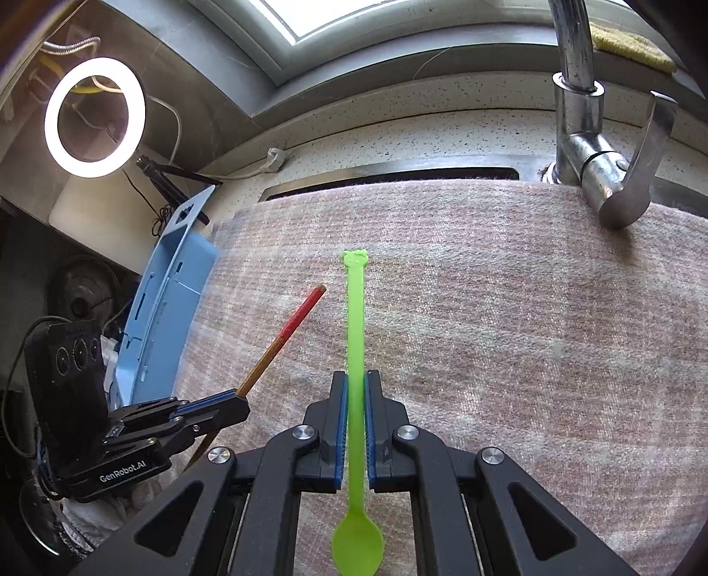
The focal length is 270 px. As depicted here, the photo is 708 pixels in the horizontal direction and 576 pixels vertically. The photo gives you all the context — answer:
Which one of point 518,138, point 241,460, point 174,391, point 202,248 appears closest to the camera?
point 241,460

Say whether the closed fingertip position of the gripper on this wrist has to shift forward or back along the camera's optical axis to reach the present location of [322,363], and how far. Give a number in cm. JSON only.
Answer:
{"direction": "forward", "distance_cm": 5.3}

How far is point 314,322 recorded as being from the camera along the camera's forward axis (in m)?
0.197

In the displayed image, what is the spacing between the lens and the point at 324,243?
223 millimetres

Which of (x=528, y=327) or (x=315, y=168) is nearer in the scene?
(x=528, y=327)

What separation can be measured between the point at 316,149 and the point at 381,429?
400 millimetres

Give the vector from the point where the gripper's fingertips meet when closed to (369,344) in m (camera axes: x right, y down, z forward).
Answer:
(0.007, -0.014, 0.039)

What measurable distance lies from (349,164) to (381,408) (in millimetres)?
301

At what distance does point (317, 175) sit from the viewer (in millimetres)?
324

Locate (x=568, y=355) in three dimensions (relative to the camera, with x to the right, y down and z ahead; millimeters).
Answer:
(107, 24, 106)

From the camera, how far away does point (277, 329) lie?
0.709 feet

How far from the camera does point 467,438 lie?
11.9cm

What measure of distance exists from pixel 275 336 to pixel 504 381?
0.170m

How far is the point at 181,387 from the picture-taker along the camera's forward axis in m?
0.264

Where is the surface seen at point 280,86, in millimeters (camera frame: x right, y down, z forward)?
(-141, -414, 374)

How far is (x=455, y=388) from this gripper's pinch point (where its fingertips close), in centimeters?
5.2

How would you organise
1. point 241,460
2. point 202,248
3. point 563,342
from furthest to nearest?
point 202,248
point 563,342
point 241,460

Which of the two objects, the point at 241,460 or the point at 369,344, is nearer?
the point at 241,460

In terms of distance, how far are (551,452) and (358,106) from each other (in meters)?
0.403

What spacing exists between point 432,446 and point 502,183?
0.171m

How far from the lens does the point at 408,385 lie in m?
0.147

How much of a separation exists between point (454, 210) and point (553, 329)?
10.1cm

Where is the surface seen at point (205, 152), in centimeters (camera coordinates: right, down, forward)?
(-33.3, -34.5, 46.9)

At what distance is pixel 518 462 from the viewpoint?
0.101 m

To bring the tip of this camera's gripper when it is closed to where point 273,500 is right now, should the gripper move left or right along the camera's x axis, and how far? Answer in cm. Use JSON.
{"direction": "left", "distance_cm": 2.0}

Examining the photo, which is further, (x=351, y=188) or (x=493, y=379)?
(x=351, y=188)

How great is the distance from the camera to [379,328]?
0.168m
